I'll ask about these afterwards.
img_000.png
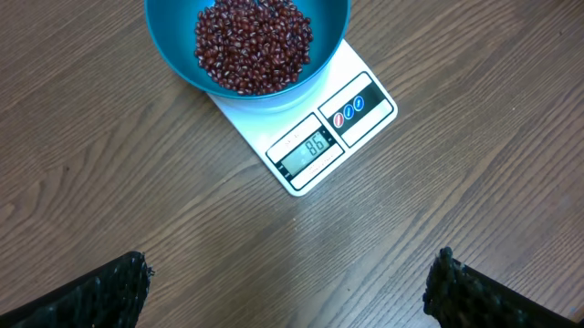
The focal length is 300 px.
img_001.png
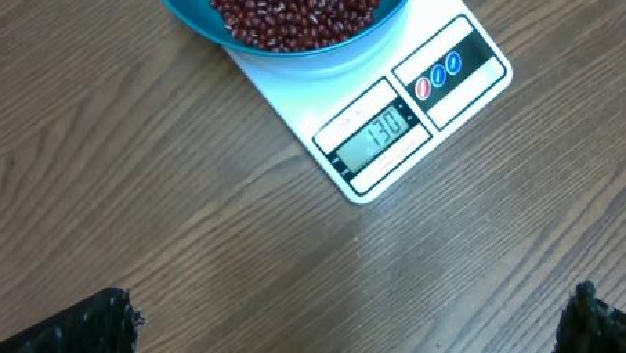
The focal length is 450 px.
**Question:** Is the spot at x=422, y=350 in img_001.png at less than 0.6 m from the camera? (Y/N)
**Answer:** Y

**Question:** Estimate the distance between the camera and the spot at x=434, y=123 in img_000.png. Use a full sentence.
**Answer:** The estimated depth of the spot at x=434, y=123 in img_000.png from the camera is 0.341 m.

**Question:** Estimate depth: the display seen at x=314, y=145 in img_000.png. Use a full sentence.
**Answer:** The display seen at x=314, y=145 in img_000.png lies at roughly 0.316 m from the camera.

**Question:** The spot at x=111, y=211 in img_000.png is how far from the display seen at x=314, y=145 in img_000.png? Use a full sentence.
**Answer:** Going straight from the display seen at x=314, y=145 in img_000.png to the spot at x=111, y=211 in img_000.png covers 0.232 m.

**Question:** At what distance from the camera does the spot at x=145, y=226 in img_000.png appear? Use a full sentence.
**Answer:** The spot at x=145, y=226 in img_000.png lies at roughly 0.321 m from the camera.

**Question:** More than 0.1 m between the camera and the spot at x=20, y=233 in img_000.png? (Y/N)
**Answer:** Y

